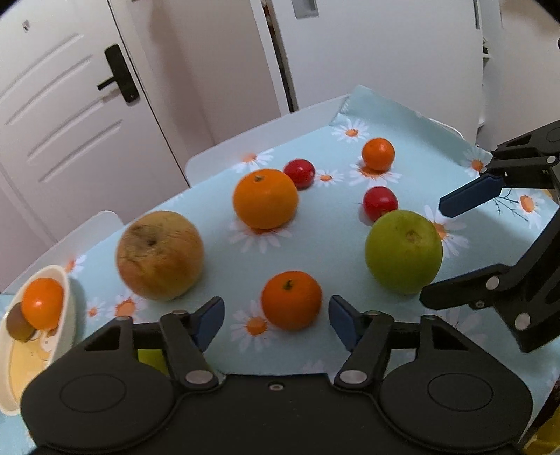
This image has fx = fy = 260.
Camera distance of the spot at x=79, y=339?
0.194 m
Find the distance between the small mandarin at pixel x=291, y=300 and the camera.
0.151 m
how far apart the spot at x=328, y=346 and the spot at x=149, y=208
1.231 m
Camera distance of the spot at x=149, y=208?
1.167 m
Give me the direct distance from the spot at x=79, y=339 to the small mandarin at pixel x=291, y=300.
0.221 m
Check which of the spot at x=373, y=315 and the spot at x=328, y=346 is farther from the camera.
The spot at x=328, y=346
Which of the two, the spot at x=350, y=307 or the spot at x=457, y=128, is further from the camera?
The spot at x=457, y=128
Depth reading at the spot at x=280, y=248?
0.218 m
